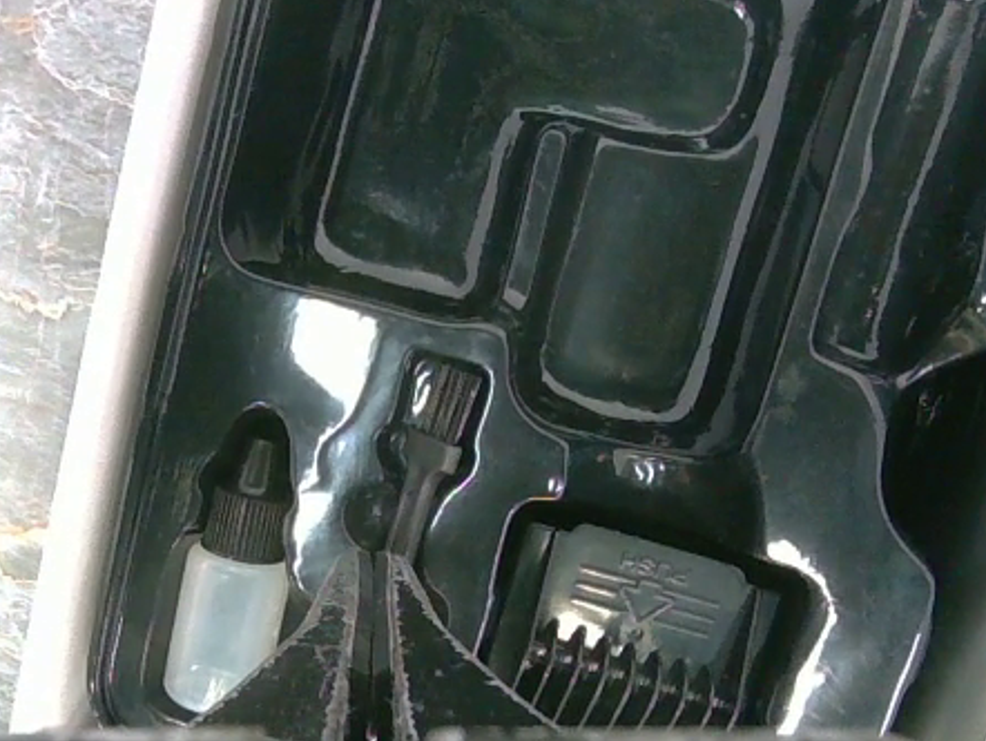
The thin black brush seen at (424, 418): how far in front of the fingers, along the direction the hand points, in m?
0.024
